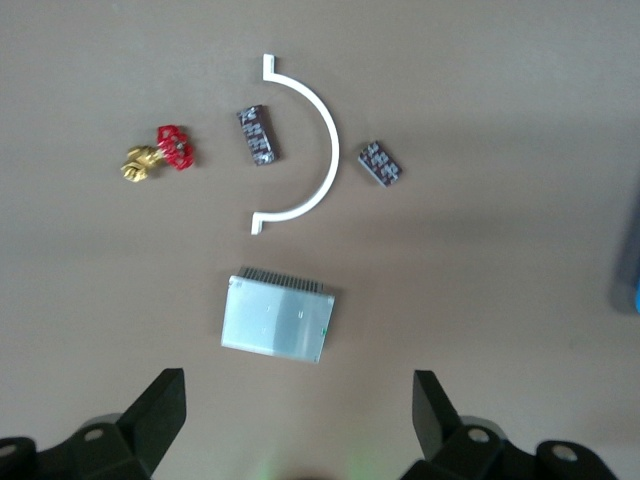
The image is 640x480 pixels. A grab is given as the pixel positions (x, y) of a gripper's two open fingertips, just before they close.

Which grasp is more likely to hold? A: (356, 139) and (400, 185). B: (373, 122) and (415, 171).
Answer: A

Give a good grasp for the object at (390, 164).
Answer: [[363, 177], [395, 148]]

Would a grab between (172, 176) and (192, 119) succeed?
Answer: Yes

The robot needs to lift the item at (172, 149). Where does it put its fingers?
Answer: [[162, 112], [193, 178]]

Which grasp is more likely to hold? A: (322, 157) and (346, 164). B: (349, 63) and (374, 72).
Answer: A

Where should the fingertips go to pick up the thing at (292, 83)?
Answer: [[322, 155], [346, 158]]

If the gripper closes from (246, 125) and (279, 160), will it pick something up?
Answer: No

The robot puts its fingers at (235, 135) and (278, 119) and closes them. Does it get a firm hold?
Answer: Yes

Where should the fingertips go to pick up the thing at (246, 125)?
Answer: [[241, 142], [278, 128]]

